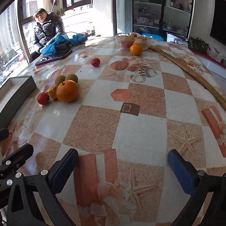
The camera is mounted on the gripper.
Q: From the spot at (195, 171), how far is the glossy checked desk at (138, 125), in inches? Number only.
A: 3.4
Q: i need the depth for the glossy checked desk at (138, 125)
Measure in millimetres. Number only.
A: 131
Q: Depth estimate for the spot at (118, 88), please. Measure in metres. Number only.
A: 0.179
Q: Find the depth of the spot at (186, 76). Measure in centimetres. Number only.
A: 20.4
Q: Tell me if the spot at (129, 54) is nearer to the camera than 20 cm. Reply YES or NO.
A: NO
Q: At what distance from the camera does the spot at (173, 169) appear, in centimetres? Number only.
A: 8.4
